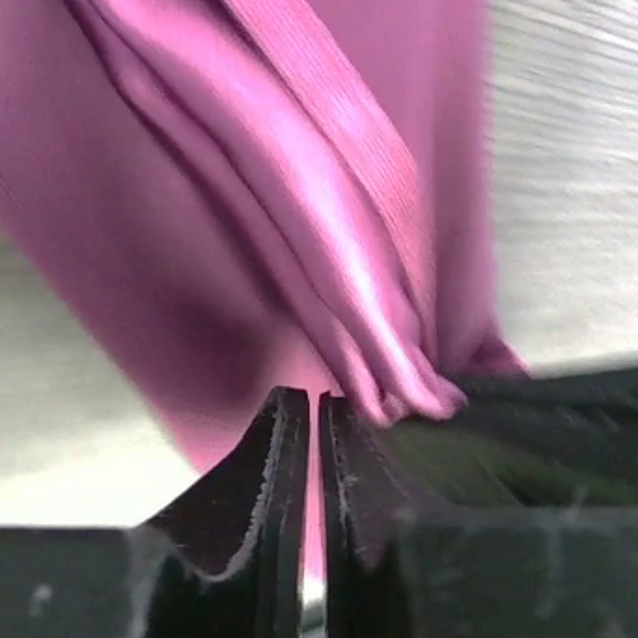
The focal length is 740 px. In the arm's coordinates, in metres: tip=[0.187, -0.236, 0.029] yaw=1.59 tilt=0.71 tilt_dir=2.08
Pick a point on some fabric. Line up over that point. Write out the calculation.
Fabric: at (198, 79)
Where the gripper would land: (272, 378)
Error right in the image ≈ -0.015 m
Error up in the image ≈ 0.066 m
Image right, in the arm's axes = (cos(yaw), sin(yaw)) = (cos(1.59), sin(1.59)) = (-0.019, 1.000)
Image up, in the arm's axes = (-sin(yaw), cos(yaw)) = (-1.000, -0.019)
Move = error right × image right + error up × image up = -0.015 × (-0.019, 1.000) + 0.066 × (-1.000, -0.019) = (-0.066, -0.016) m
New position = tip + move = (0.187, -0.236) + (-0.066, -0.016) = (0.121, -0.252) m
Length of the move = √((-0.066)² + (-0.016)²) = 0.068 m
Already lined up (within 0.02 m)? 0.068 ≥ 0.02, so no
